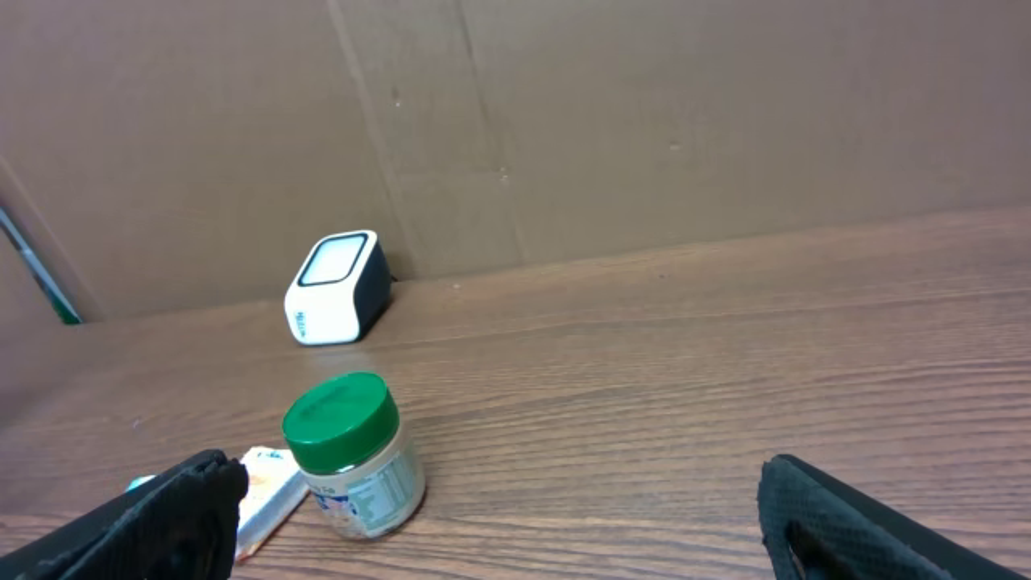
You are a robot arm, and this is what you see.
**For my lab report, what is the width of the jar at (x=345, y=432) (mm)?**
Somewhere near 62 mm.

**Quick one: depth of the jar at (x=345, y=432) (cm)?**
29 cm from the camera.

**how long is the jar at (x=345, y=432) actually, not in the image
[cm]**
About 10 cm.

